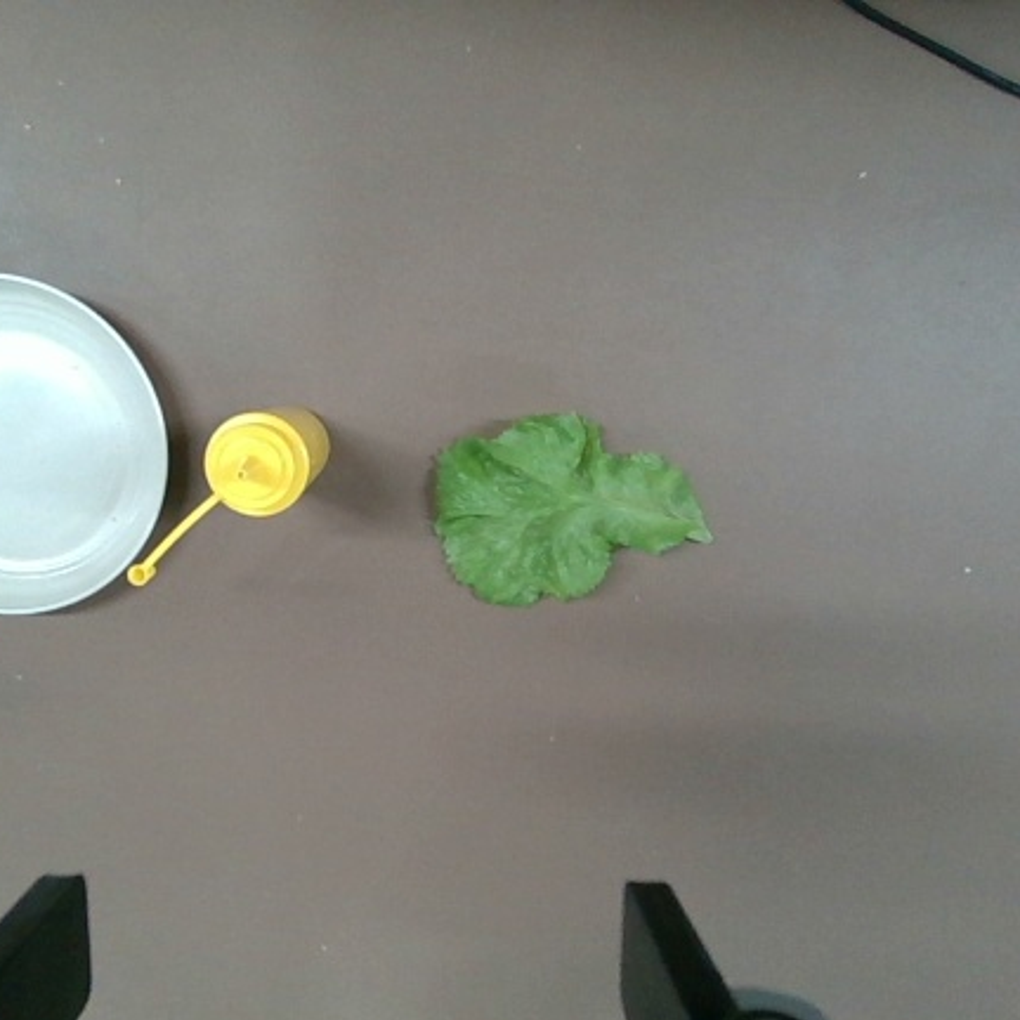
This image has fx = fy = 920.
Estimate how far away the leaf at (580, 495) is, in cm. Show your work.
Physical size ≈ 14.3 cm
Endpoints: (444, 545), (666, 465)
Size in the image = √((666 − 444)² + (545 − 465)²) = 236 px
Depth = focal length × physical size ÷ size in the image = 920 × 14.3 ÷ 236 = 55.7 cm
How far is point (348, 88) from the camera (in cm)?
51.6
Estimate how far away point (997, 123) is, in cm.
52.1
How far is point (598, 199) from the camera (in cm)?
52.8
